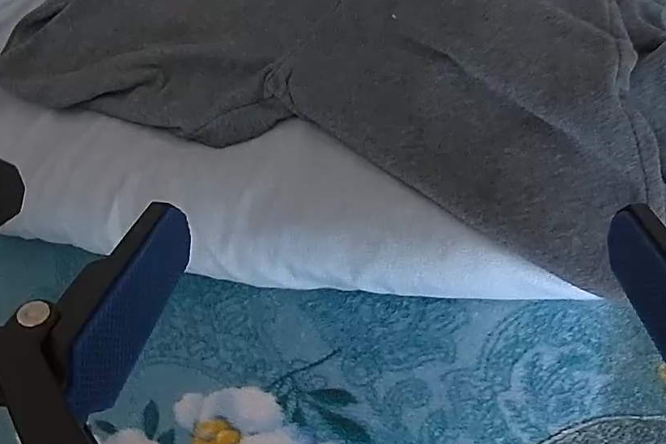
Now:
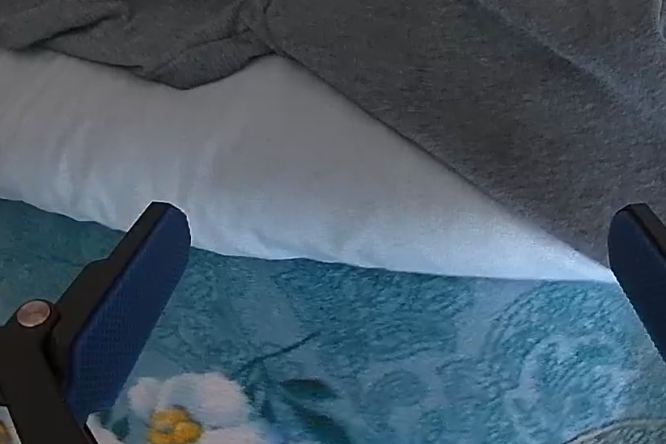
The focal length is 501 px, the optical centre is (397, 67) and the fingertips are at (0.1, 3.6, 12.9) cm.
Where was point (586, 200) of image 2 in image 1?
[557, 233]
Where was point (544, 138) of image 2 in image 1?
[522, 184]
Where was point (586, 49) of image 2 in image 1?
[555, 110]
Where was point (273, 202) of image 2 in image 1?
[299, 241]
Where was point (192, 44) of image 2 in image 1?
[225, 110]
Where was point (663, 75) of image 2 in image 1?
[617, 130]
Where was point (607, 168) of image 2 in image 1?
[574, 206]
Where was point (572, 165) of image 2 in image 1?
[545, 205]
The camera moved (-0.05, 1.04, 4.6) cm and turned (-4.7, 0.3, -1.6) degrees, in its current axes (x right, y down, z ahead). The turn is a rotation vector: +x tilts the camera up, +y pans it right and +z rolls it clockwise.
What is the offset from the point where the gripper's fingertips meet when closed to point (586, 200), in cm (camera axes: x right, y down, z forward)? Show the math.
Match in image 1: (557, 233)
Lens distortion: large, but it has little effect on this depth
Corrected for the turn = (557, 233) rotated by (4.7, -0.3, 1.6) degrees = (546, 192)
Disparity in x = 546 - 586 = -40 px
Pixels from centre = 546 - 397 = 149 px
Depth = (focal length × move right - pixels from centre × move ahead) / disparity = (501 × (-0.05) - 149 × 4.6) / (-40) = (-25.05 - 685.4) / (-40) = -710.45 / (-40) = 17.8 cm
Right of the camera ≈ 7.3 cm
Down from the camera ≈ 5.1 cm
From the fingertips = (right, down, depth) - fingertips = (7.3, 5.1, 17.8) - (0.1, 3.6, 12.9) = (7.2, 1.5, 4.9) cm
Is that point where the fingertips would close? no
